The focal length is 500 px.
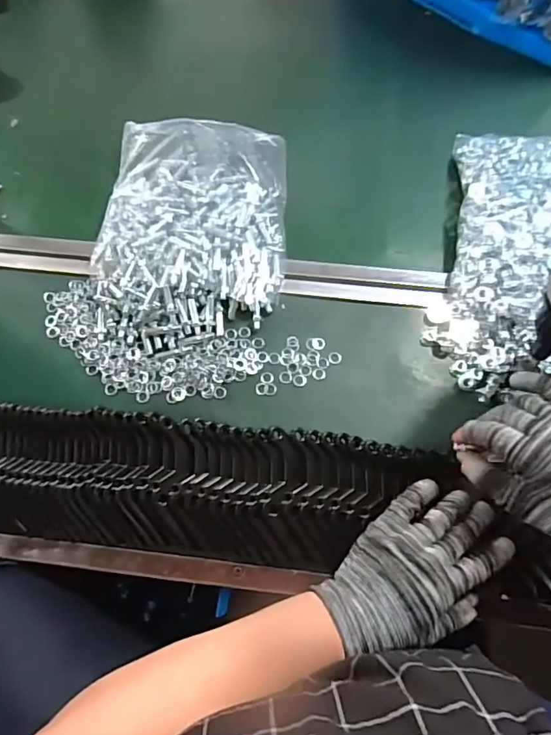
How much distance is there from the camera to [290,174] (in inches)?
22.49

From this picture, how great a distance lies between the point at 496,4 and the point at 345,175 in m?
0.308

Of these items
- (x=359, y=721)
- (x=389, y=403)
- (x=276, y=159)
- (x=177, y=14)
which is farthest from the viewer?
(x=177, y=14)

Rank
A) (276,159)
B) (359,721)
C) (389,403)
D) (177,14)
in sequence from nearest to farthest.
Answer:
(359,721), (389,403), (276,159), (177,14)

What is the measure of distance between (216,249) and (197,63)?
349 millimetres

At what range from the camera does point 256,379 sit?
492 millimetres

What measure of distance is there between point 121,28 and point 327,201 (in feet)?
1.443

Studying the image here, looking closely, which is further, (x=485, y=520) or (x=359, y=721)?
(x=485, y=520)

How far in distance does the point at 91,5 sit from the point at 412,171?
0.539 metres

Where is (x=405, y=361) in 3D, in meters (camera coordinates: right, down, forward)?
(0.129, -0.006, 0.501)

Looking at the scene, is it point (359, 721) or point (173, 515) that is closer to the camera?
point (359, 721)

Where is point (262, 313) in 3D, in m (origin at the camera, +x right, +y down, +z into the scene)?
(-0.014, -0.055, 0.512)

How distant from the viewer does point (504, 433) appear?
0.374 m

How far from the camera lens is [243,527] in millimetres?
426

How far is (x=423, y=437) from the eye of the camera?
0.475m

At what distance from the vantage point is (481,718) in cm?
24.4

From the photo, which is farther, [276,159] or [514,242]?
[276,159]

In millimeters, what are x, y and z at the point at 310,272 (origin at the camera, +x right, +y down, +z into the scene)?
(37, -100, 531)

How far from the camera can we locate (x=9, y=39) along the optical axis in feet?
2.208

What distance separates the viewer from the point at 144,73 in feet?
2.217

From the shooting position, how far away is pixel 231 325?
0.511 m

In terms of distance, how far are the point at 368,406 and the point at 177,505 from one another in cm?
20.3

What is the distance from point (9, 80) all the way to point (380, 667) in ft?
2.476
